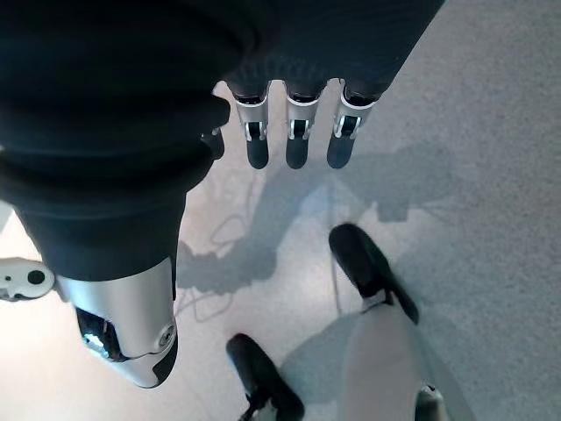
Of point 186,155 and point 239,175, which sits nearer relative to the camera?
point 186,155

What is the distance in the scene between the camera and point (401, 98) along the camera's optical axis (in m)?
0.471

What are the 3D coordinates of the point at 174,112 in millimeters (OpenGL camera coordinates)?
(-20, 24, -60)

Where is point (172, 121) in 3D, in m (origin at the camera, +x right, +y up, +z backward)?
(-0.020, 0.022, -0.061)

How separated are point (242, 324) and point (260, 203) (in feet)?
0.859

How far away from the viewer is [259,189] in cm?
57.7

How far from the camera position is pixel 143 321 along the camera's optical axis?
0.096 meters

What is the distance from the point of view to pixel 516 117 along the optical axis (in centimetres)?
41.0

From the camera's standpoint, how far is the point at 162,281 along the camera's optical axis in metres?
0.095

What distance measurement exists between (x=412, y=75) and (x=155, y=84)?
0.534m

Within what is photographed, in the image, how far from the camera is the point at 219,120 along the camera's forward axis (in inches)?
2.91

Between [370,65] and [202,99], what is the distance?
57 millimetres

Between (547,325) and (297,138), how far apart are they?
1.608ft

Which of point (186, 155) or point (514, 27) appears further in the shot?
point (514, 27)

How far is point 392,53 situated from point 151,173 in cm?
7.6

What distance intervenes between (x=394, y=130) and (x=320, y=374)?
0.461 metres

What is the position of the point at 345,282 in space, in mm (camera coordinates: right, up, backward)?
(146, -108, -512)

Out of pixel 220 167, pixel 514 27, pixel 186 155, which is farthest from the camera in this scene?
pixel 220 167

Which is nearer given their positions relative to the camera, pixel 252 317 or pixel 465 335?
pixel 465 335

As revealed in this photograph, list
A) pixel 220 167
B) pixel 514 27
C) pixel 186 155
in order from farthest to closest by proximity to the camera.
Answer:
pixel 220 167
pixel 514 27
pixel 186 155

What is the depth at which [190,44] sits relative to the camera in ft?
0.180

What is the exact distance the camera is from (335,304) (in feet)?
1.703

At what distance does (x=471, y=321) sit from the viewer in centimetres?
43.8
